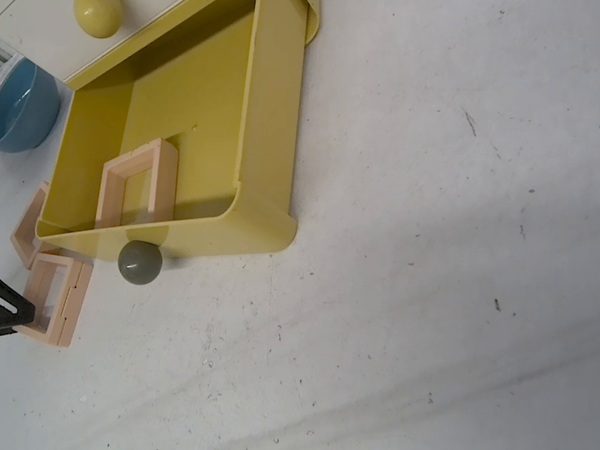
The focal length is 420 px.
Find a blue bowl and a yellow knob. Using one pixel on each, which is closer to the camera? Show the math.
Blue bowl: at (34, 97), depth ≈ 48.0 cm
Yellow knob: at (97, 0), depth ≈ 24.8 cm
Depths: 24.8 < 48.0
Closer to the camera: yellow knob
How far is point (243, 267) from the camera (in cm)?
27.1
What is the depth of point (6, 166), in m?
0.567
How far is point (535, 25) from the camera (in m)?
0.207
